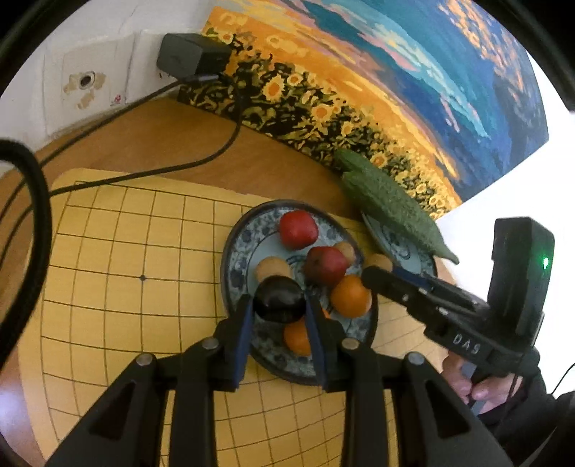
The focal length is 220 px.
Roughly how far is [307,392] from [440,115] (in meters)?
0.333

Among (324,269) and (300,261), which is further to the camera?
(300,261)

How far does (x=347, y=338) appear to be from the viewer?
0.259 ft

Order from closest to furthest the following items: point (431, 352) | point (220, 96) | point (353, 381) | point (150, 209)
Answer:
1. point (353, 381)
2. point (150, 209)
3. point (220, 96)
4. point (431, 352)

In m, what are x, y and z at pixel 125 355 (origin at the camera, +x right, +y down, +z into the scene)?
(-0.085, 0.062, 0.089)

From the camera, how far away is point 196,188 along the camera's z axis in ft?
0.538

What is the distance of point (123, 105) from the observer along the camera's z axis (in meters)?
0.152

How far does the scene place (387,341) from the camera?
0.197 metres

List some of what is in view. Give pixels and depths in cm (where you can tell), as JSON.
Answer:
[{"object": "blue patterned fruit plate", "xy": [237, 259], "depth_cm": 14.3}, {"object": "yellow gridded mat", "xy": [126, 259], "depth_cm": 11.3}, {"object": "dark plum", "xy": [279, 299], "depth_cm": 11.0}, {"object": "black charger", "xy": [192, 56]}]

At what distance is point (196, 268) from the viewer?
0.449ft

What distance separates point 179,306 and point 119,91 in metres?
0.212

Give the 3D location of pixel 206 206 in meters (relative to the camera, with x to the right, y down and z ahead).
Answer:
(-0.055, -0.029, 0.161)

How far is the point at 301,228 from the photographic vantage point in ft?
0.520

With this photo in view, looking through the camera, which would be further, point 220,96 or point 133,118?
point 220,96

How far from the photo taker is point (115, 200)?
123mm

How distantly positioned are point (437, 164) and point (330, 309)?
278mm

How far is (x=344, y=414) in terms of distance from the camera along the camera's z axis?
0.135 metres

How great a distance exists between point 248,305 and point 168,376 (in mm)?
54
